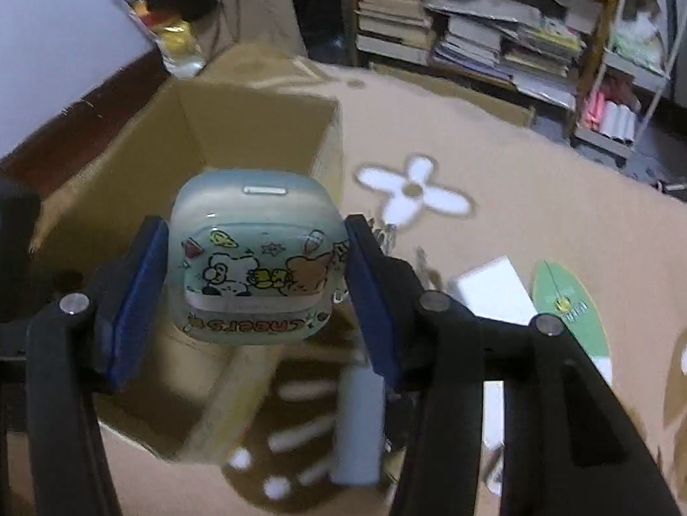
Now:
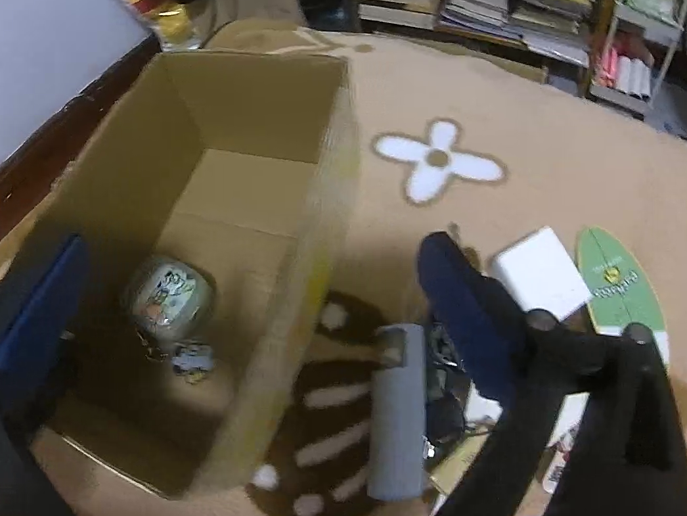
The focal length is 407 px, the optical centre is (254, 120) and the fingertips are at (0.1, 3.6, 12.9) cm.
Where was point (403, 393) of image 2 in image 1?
[366, 391]
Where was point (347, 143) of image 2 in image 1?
[333, 172]
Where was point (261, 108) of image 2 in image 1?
[258, 135]
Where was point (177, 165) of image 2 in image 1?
[178, 177]
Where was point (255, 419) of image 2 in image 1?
[237, 401]
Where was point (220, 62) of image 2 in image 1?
[226, 94]
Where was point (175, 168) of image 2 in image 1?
[177, 179]
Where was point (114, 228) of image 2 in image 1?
[121, 229]
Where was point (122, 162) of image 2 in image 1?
[132, 173]
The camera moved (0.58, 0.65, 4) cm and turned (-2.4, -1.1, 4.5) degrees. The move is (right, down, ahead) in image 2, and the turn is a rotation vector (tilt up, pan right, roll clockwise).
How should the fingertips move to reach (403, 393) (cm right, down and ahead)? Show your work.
Match in image 1: (366, 391)
Lens distortion: too large to triangulate
Estimated depth ≈ 17.4 cm
Right of the camera ≈ 8.1 cm
Down from the camera ≈ 14.8 cm
From the fingertips = (right, down, depth) − fingertips = (8.1, 14.8, 17.4) − (0.1, 3.6, 12.9) = (8.0, 11.2, 4.5) cm
Would closing now pinch that exact spot? no
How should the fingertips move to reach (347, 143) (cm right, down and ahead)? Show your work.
Match in image 1: (333, 172)
Lens distortion: small
Corrected for the turn = (333, 172) rotated by (2.4, 1.1, -4.5) degrees = (344, 148)
Shift in y = 148 − 143 = 5 px, too small to triangulate
Estimated depth ≈ 24.0 cm
Right of the camera = (x − centre x) × depth ÷ focal length = (347 − 254) × 24.0 ÷ 407 = 5.5 cm
Down from the camera = (y − centre y) × depth ÷ focal length = (143 − 120) × 24.0 ÷ 407 = 1.4 cm
From the fingertips = (right, down, depth) − fingertips = (5.5, 1.4, 24.0) − (0.1, 3.6, 12.9) = (5.4, -2.2, 11.1) cm
Would closing now pinch that exact spot? no
